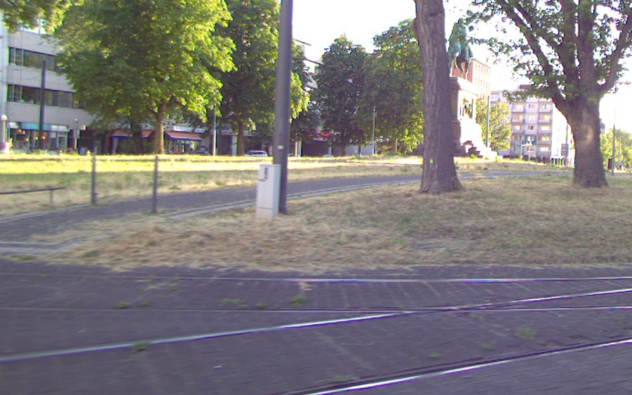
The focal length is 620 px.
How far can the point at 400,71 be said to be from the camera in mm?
68449

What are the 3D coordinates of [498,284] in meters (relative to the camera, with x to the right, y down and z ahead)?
(2.40, 1.10, 7.99)

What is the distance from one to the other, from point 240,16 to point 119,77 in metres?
13.6

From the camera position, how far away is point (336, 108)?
7295 centimetres

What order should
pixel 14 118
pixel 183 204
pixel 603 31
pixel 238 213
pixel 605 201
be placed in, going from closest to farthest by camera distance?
1. pixel 238 213
2. pixel 183 204
3. pixel 605 201
4. pixel 603 31
5. pixel 14 118

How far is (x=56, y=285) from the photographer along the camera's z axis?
25.6ft

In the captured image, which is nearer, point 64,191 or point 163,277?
point 163,277

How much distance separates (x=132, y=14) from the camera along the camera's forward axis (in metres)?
40.7

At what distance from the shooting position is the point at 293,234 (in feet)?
33.5

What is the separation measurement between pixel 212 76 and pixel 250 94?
411 cm

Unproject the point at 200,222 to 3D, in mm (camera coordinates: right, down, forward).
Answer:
(-1934, 391, 11401)

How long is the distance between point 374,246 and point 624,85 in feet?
44.1

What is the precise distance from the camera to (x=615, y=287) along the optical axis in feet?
25.7

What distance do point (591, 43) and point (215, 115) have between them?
3784 cm

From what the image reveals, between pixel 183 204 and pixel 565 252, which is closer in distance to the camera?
pixel 565 252

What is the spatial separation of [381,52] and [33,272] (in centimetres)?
6454

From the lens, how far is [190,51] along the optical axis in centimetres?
4075

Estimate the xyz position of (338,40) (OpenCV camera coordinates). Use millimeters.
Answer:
(2826, -18286, 75036)

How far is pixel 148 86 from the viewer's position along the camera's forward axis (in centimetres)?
4078

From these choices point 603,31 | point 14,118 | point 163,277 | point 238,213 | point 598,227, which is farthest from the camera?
point 14,118

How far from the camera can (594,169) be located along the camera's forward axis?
17435mm

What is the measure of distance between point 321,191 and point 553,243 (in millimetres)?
8239

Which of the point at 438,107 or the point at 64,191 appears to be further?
the point at 64,191
